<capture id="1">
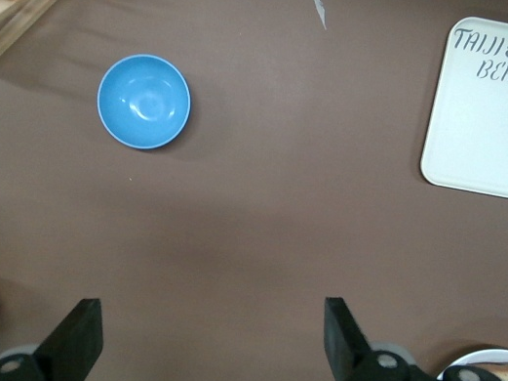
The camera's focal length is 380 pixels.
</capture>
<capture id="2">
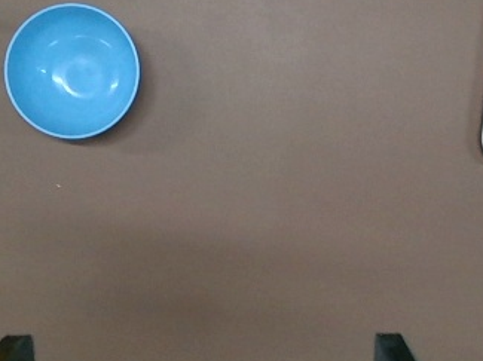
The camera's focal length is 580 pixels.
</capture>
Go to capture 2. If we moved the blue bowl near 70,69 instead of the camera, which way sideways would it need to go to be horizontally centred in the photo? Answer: right
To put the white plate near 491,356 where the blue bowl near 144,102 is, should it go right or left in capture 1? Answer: left
